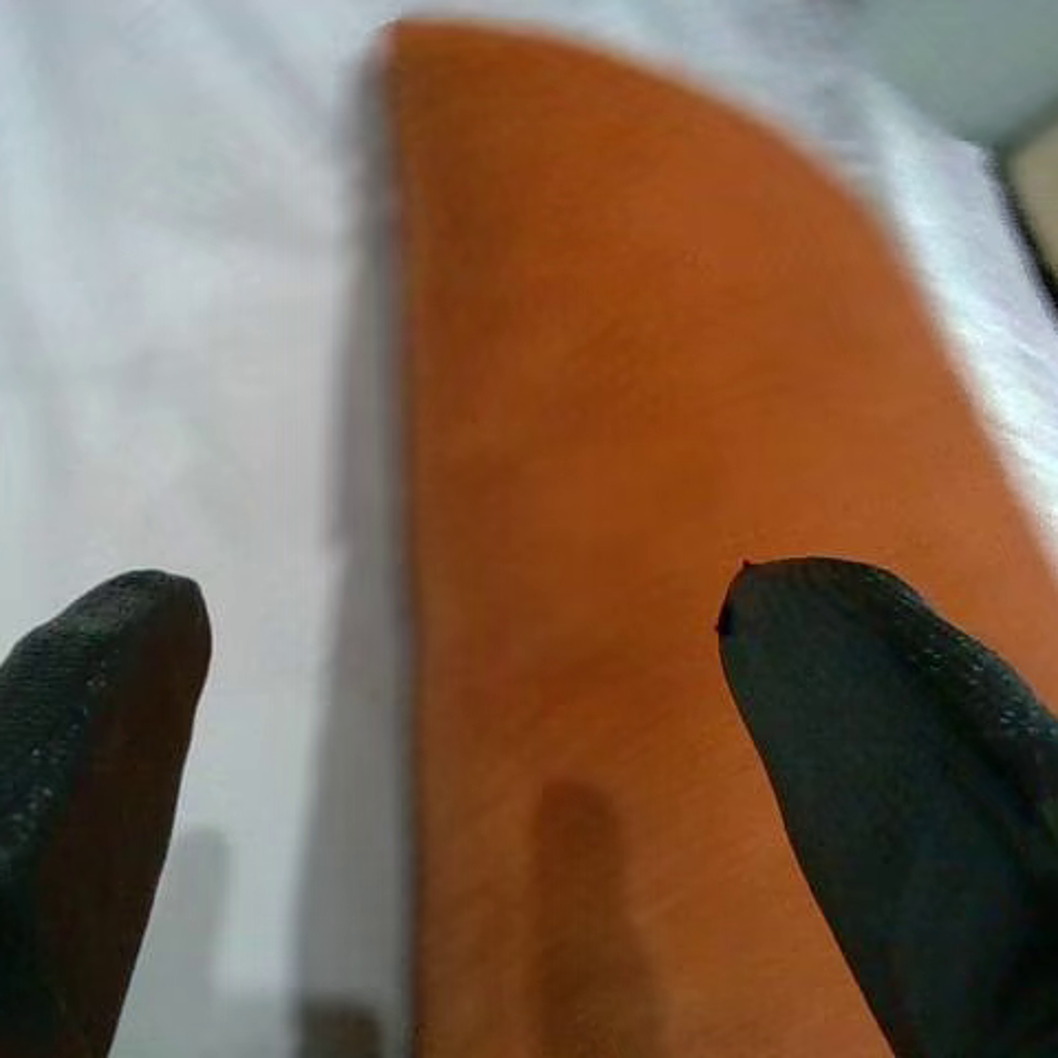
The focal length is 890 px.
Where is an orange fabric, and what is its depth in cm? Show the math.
Location: (677, 369)
Edge pixels: (414, 547), (1029, 527)
Apparent size = sqrt((1029 - 414)**2 + (547 - 527)**2) = 615 px
Actual size ~ 17.3 cm
Distance from the camera = focal length * actual size / apparent size = 890 * 17.3 / 615 = 25.0 cm
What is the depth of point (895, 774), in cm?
7.0
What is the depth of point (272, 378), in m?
0.26
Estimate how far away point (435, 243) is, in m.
0.30
